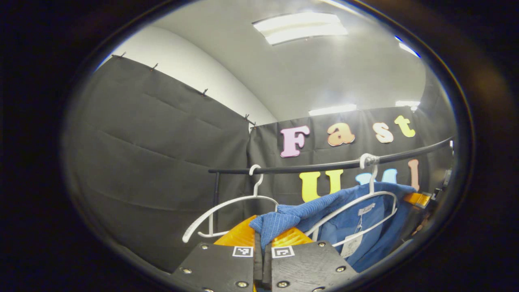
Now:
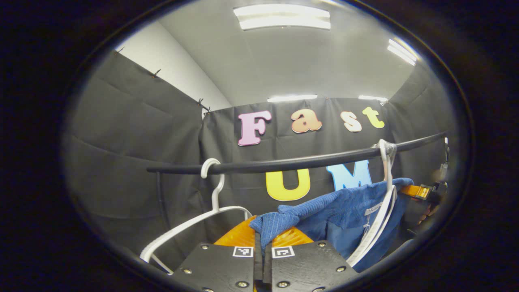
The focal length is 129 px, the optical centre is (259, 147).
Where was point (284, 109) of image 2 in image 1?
[321, 123]
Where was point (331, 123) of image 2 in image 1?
[364, 135]
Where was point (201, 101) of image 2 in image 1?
[247, 116]
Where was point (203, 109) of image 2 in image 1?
[250, 124]
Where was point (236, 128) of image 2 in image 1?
[279, 142]
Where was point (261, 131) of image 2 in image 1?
[300, 145]
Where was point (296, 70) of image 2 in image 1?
[332, 82]
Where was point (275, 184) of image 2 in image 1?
[309, 191]
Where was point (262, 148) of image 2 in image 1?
[301, 159]
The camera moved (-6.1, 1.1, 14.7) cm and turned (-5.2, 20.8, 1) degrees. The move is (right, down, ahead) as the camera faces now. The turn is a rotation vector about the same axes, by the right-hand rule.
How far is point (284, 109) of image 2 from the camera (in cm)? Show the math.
In image 1: (321, 123)
Lens distortion: too large to triangulate
Estimated depth: about 106.8 cm
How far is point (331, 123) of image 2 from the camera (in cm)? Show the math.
In image 1: (364, 135)
Lens distortion: too large to triangulate
Estimated depth: about 91.7 cm
